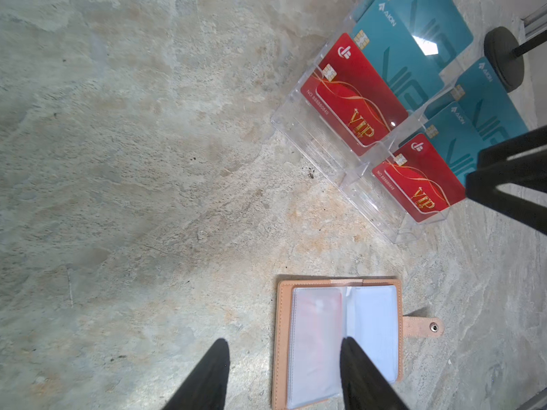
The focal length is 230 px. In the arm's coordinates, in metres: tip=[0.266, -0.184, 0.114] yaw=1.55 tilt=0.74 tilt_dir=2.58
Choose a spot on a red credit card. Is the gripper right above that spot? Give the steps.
Red credit card: pixel (347, 90)
Spot straight below the gripper: (226, 303)
Offset right in the picture ≈ 0.088 m
Offset up in the picture ≈ 0.172 m
Picture right, in the arm's axes = (cos(yaw), sin(yaw)) = (cos(1.55), sin(1.55)) = (0.021, 1.000)
Picture up, in the arm's axes = (-sin(yaw), cos(yaw)) = (-1.000, 0.021)
Move = offset right × picture right + offset up × picture up = 0.088 × (0.021, 1.000) + 0.172 × (-1.000, 0.021) = (-0.170, 0.092) m
New position = tip + move = (0.266, -0.184) + (-0.170, 0.092) = (0.096, -0.092) m
Length of the move = √((-0.170)² + 0.092²) = 0.193 m
Lined up (within 0.02 m)? 0.193 ≥ 0.02, so no
